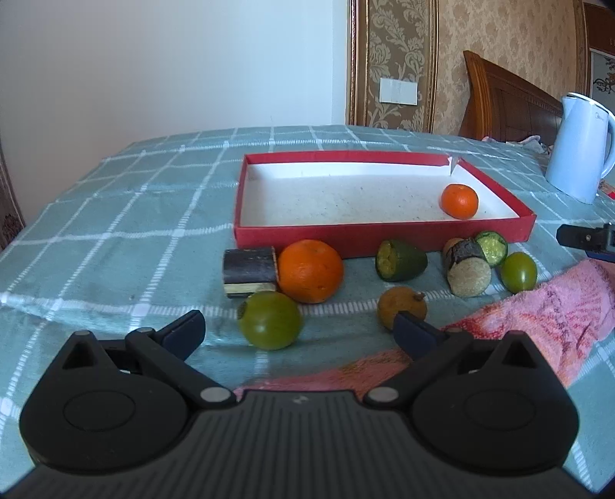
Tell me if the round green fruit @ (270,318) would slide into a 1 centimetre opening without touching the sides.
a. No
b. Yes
a. No
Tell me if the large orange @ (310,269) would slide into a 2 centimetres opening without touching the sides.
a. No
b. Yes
a. No
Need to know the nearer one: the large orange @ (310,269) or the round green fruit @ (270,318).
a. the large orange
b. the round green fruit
b. the round green fruit
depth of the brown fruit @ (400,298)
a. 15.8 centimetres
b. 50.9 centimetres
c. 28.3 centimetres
a. 15.8 centimetres
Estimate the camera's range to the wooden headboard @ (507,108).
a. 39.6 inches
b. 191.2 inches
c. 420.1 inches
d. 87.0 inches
a. 39.6 inches
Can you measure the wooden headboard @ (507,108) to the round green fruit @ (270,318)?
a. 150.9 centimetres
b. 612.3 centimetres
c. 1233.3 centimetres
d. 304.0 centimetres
a. 150.9 centimetres
